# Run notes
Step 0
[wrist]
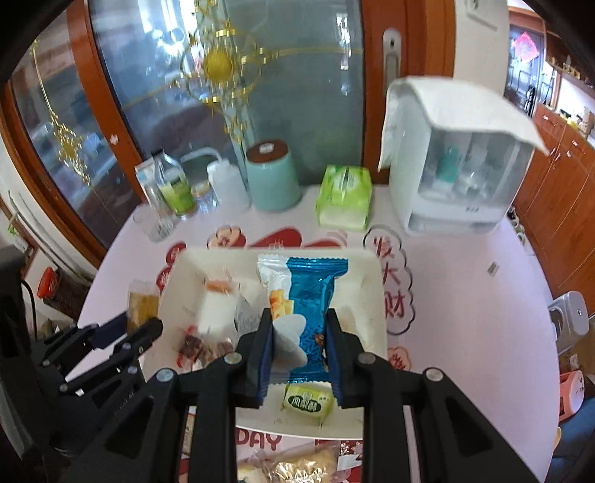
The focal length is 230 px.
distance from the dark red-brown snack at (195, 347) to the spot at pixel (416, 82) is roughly 51.3 cm
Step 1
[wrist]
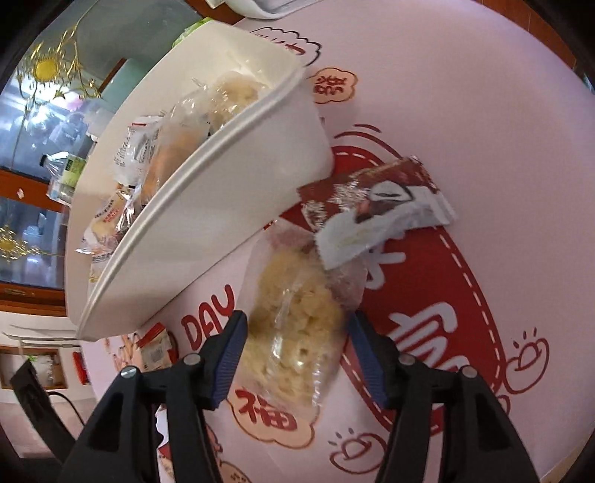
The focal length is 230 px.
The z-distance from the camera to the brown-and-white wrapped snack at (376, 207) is 10.7 cm.
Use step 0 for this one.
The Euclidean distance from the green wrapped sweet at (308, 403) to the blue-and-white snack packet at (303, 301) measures 22.4 cm.
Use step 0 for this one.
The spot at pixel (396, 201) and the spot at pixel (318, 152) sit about 22.6 cm from each other.
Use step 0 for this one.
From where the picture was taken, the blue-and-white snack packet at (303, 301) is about 11.3 cm away.
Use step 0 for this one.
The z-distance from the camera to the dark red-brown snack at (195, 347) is 31.1 cm.
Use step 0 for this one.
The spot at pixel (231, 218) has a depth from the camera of 50.9 cm.
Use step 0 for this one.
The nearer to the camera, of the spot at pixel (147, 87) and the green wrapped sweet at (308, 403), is the green wrapped sweet at (308, 403).
